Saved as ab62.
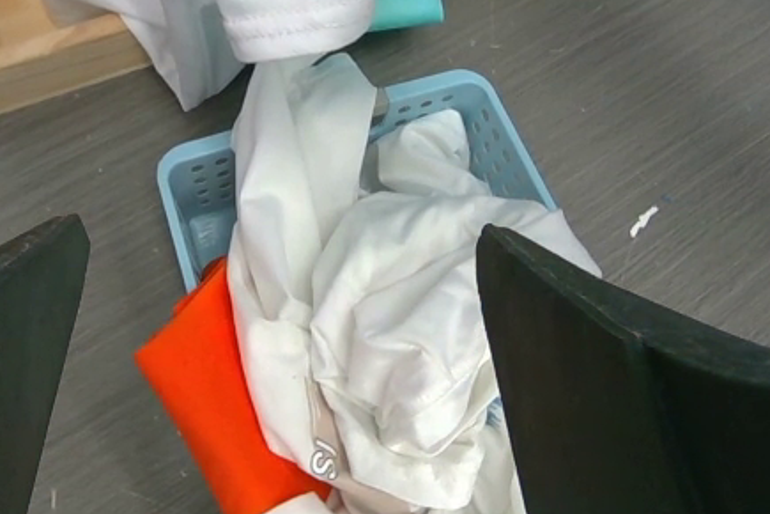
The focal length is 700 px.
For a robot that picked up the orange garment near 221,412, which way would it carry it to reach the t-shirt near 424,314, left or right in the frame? right
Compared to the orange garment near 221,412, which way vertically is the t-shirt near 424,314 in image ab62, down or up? up
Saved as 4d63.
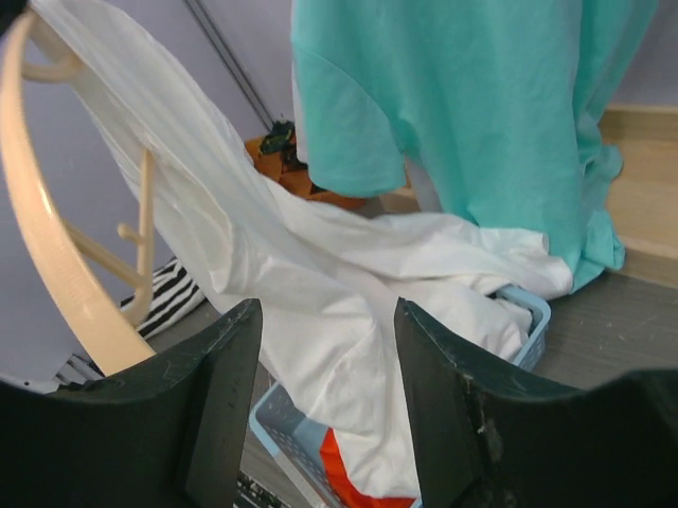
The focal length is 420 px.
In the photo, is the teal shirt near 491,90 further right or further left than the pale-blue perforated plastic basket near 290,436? right
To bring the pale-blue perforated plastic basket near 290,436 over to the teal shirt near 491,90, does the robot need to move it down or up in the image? up
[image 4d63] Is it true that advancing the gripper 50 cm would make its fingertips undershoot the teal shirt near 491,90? no
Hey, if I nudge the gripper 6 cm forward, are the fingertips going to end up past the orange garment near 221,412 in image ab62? yes
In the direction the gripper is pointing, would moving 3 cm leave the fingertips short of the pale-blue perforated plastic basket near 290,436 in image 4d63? yes
